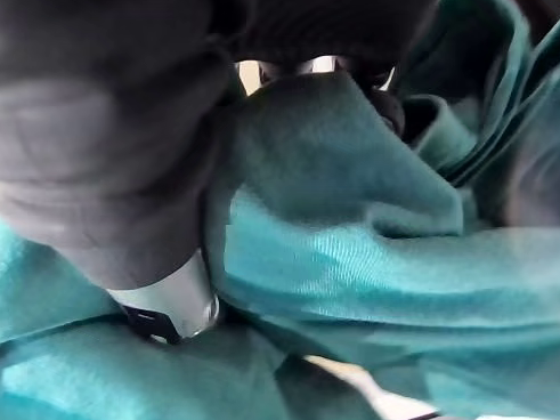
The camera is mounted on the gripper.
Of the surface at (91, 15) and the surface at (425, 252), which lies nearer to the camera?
surface at (91, 15)
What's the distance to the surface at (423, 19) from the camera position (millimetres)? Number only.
77
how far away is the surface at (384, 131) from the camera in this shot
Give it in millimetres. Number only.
77
